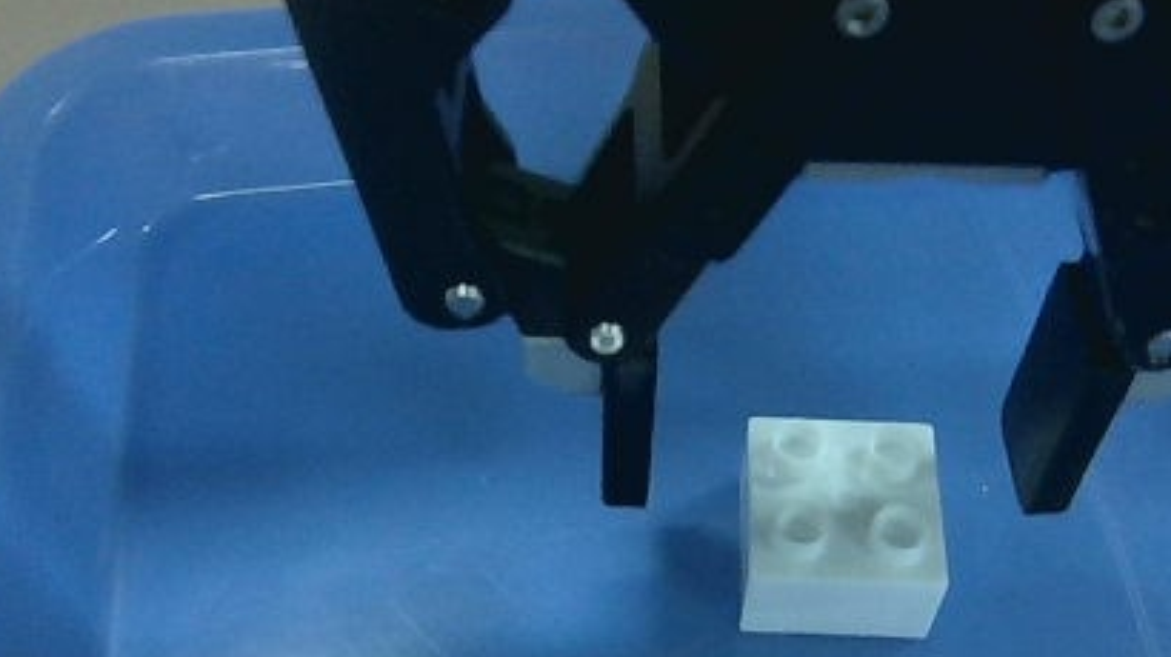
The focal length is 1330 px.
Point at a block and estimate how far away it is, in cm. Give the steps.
Location: (838, 492)
Endpoints: (843, 631), (847, 420)
Apparent span = √((847 - 843)² + (631 - 420)²) = 211 px
Physical span ≈ 3.6 cm
Distance = focal length × physical span / apparent span = 1330 × 3.6 / 211 = 22.7 cm
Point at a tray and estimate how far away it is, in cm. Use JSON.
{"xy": [267, 647], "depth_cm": 22.7}
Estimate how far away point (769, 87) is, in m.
0.127
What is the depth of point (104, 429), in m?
0.245
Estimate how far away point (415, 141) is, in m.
0.143
